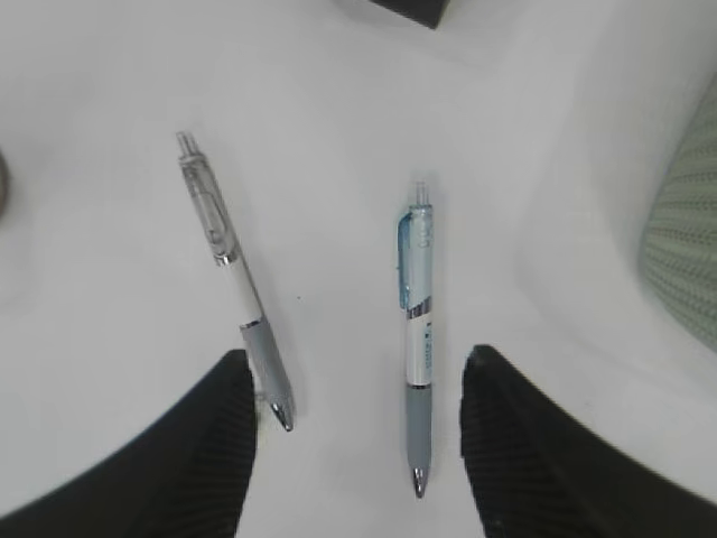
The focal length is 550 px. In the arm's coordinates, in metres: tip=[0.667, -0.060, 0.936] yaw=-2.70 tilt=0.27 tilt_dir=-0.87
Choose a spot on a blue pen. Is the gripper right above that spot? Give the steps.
Blue pen: pixel (417, 371)
Going straight down, the gripper lands at: (370, 251)
Error right in the picture: about 0.022 m
Error up in the picture: about -0.054 m
Picture right, in the arm's axes = (cos(yaw), sin(yaw)) = (cos(-2.70), sin(-2.70)) = (-0.904, -0.427)
Picture up, in the arm's axes = (-sin(yaw), cos(yaw)) = (0.427, -0.904)
Move = error right * picture right + error up * picture up = 0.022 * (-0.904, -0.427) + (-0.054) * (0.427, -0.904) = (-0.043, 0.039) m
Goal = tip + move = (0.667, -0.060) + (-0.043, 0.039) = (0.624, -0.021) m
Length of the move = sqrt((-0.043)^2 + 0.039^2) = 0.058 m
Lined up (within 0.02 m)? 0.058 >= 0.02, so no
